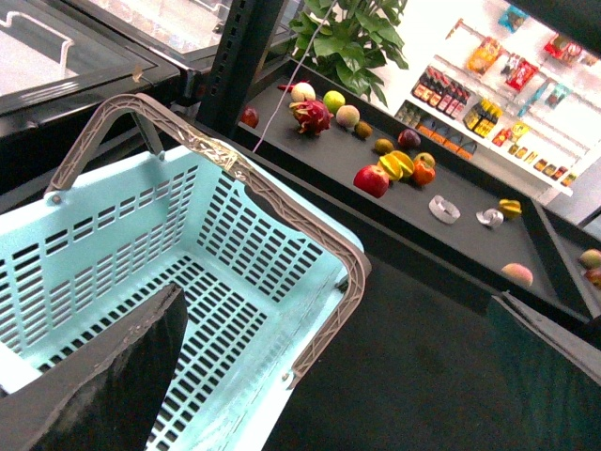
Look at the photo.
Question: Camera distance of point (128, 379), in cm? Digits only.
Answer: 7.5

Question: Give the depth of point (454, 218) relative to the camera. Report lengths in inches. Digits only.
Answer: 47.5

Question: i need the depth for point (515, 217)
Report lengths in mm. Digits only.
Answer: 1455

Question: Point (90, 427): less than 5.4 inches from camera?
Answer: Yes

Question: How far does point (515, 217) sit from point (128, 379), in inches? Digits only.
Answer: 64.4

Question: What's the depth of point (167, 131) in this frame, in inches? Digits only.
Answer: 12.5

